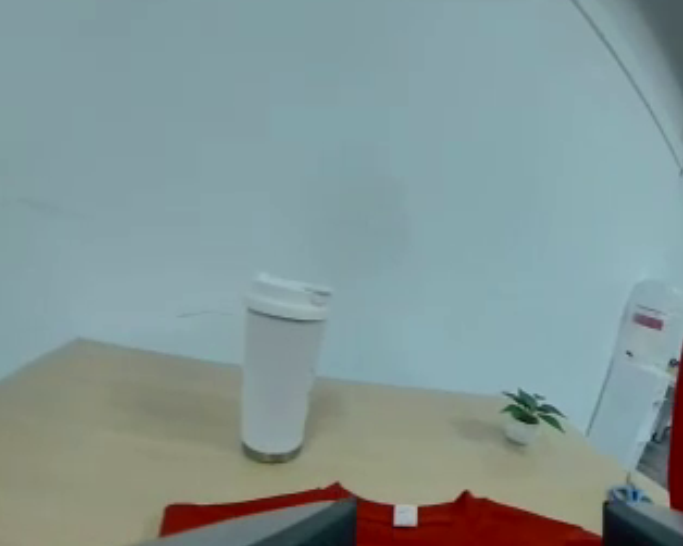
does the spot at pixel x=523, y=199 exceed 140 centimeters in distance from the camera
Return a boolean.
false
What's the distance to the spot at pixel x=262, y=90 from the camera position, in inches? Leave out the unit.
26.5
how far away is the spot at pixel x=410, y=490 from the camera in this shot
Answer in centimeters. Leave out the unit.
30.9
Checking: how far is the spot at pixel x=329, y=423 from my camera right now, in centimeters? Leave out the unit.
45.3
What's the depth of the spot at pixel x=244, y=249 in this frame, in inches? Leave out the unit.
27.7
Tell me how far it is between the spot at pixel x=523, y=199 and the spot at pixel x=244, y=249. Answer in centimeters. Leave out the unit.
78.7
